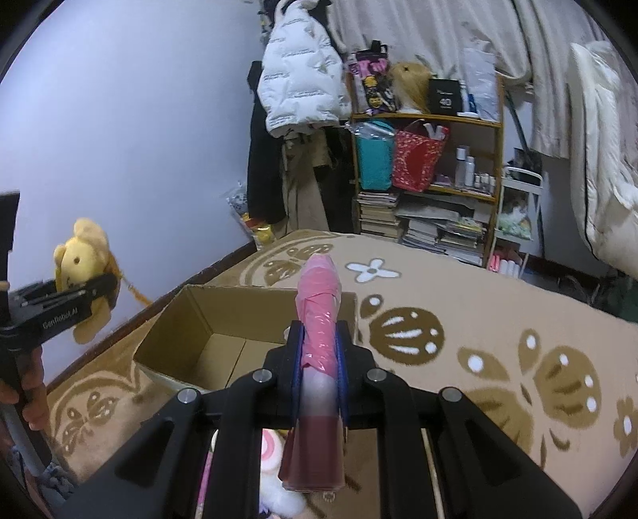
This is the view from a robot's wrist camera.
(1) Find a pink wrapped packet and give the pixel.
Solution: (x=319, y=315)
(2) Locate the open cardboard box with one point.
Solution: (x=191, y=319)
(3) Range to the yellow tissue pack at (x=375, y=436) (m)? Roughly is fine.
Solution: I can't tell, because I don't see any yellow tissue pack.
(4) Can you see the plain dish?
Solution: No
(5) How far is point (x=465, y=385) from me, looking through this camera (m)? Roughly is fine.
Solution: The depth is 0.25 m.
